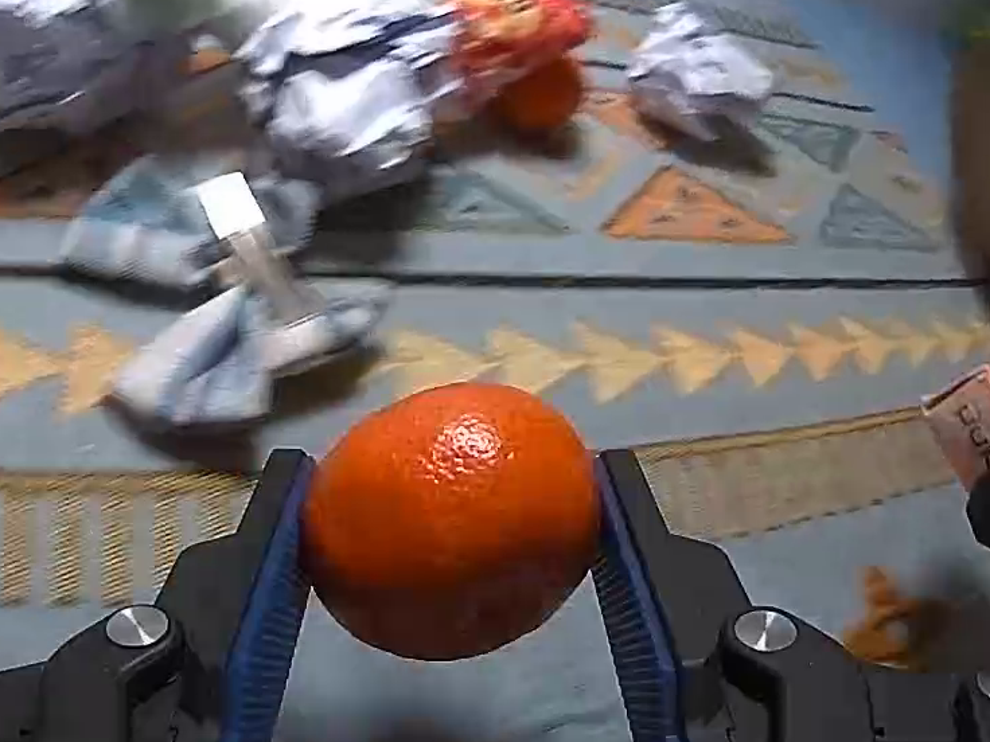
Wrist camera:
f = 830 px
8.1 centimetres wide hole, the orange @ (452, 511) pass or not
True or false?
True.

